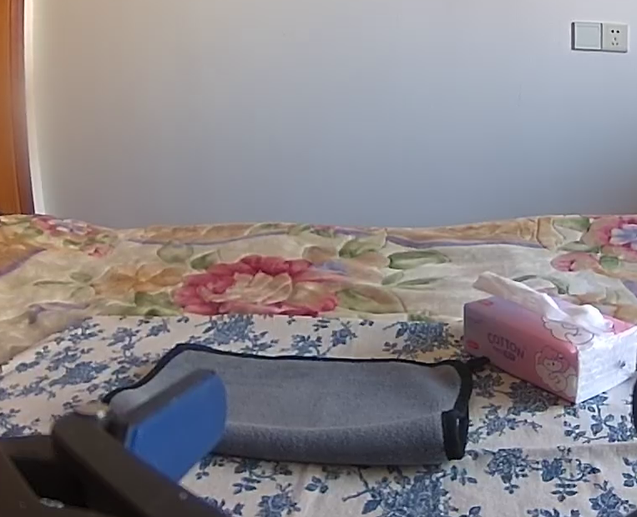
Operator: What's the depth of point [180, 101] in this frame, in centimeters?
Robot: In camera coordinates, point [180, 101] has a depth of 191.5 cm.
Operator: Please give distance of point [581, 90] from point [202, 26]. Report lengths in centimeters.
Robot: Straight-line distance, point [581, 90] to point [202, 26]: 117.6 cm.
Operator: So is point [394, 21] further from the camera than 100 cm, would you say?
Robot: yep
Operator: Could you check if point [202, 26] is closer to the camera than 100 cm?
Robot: nope
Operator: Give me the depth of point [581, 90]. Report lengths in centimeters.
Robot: Point [581, 90] appears at a camera distance of 162.8 cm.
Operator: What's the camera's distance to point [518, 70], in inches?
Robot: Relative to the camera, point [518, 70] sits at a depth of 65.2 in.
